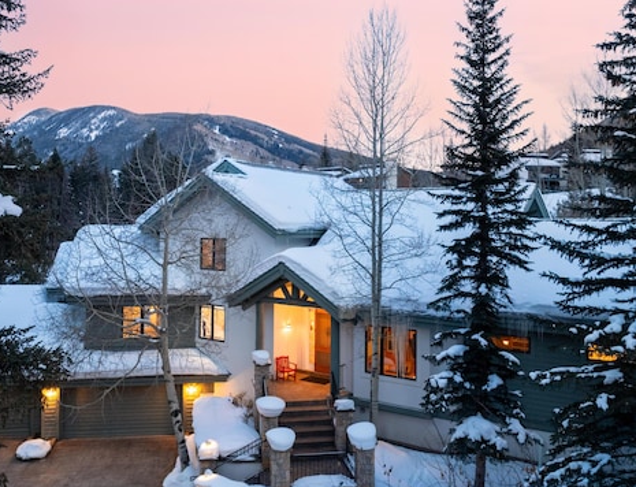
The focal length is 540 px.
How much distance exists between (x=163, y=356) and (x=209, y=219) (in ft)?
21.5

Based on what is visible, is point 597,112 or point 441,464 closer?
point 597,112

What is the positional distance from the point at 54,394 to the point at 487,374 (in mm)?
15481

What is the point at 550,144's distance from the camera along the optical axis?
50.7 m

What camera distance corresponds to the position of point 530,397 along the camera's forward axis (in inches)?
578

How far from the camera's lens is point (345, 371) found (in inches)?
694

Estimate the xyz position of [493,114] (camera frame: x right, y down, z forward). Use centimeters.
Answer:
(398, -295, 1234)

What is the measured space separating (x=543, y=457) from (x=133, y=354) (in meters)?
14.4

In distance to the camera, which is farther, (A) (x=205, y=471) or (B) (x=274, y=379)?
(B) (x=274, y=379)

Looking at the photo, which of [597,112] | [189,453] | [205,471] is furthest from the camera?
[189,453]

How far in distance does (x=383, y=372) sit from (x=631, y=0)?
38.5 feet

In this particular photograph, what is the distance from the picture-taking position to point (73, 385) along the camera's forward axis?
19610mm

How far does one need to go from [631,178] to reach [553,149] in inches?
2208

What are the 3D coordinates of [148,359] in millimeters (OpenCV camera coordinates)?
(-6351, 4309, 20389)

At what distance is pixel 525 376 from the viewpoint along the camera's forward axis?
47.3 ft

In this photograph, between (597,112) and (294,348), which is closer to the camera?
(597,112)

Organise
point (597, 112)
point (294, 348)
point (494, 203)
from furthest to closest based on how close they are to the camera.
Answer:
point (294, 348)
point (494, 203)
point (597, 112)

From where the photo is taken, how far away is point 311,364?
22.1 metres

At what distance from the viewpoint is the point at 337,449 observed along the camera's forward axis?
15.6 meters

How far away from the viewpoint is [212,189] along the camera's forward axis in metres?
21.5

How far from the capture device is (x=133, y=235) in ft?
73.8

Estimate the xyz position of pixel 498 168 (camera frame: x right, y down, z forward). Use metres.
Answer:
(4.11, -1.71, 12.41)

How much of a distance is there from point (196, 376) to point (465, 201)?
12.3 meters
